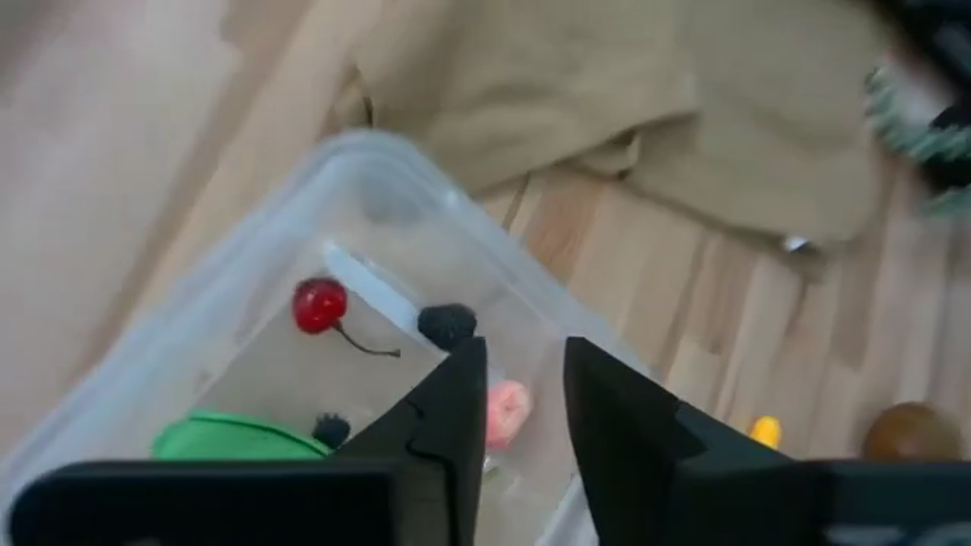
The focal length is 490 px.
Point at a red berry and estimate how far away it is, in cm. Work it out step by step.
Location: (319, 302)
Endpoints: (292, 306), (346, 306)
Size in pixels = 346 - 292 = 54 px
Real size ≈ 2.2 cm
Distance from the camera = focal length · real size / size in pixels = 490 · 2.2 / 54 = 20.0 cm
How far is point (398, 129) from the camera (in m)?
0.236
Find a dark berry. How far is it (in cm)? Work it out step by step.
Location: (446, 320)
Endpoints: (419, 331), (477, 324)
Size in pixels = √((477 - 419)² + (331 - 324)²) = 58 px
Real size ≈ 2.7 cm
Distance from the camera = focal length · real size / size in pixels = 490 · 2.7 / 58 = 22.8 cm
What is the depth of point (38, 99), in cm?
18.2
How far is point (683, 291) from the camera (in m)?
0.304
